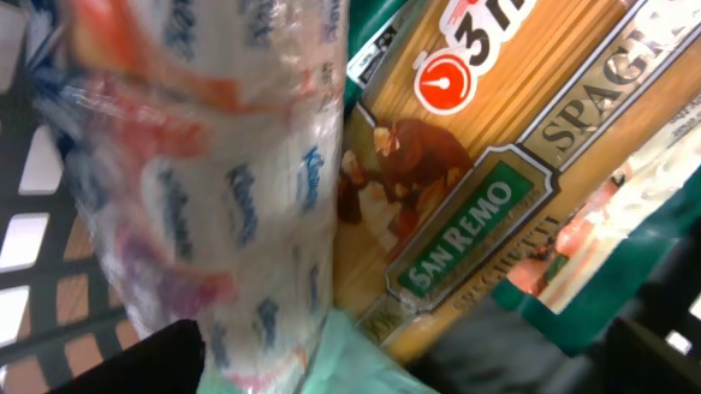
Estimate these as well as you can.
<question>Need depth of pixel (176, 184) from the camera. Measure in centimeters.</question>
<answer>10.4 cm</answer>
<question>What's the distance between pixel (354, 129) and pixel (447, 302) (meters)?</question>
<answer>0.074 m</answer>
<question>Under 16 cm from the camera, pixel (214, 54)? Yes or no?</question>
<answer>Yes</answer>
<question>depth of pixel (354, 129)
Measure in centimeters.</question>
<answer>14.1 cm</answer>
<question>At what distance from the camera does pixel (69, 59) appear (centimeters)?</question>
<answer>9.8 cm</answer>
